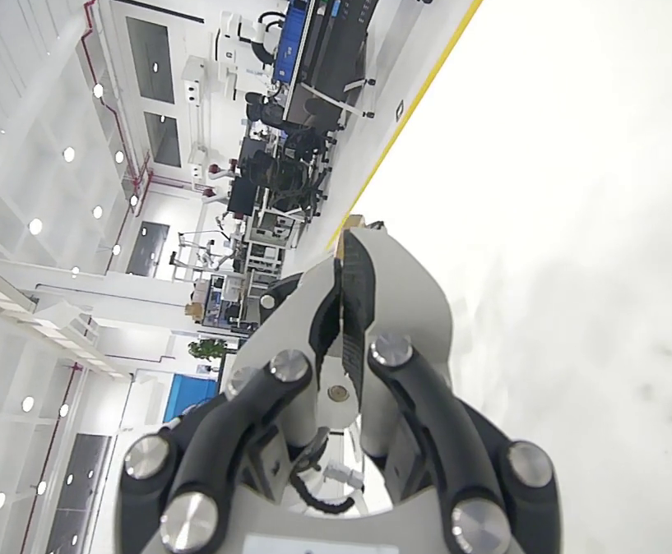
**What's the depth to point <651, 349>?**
18.3 cm

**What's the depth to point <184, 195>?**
621.6 cm

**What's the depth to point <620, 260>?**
20.3 cm

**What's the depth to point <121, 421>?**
585.2 cm

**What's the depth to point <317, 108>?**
365.8 cm

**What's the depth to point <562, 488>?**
22.3 cm

